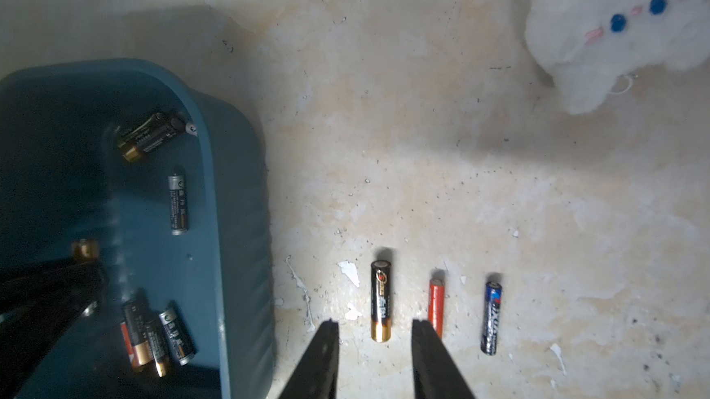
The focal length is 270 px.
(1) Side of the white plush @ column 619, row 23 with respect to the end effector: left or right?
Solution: right
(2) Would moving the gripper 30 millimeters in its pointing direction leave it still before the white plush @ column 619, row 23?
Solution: yes
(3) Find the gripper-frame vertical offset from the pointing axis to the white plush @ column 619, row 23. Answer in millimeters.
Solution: up by 92 millimeters
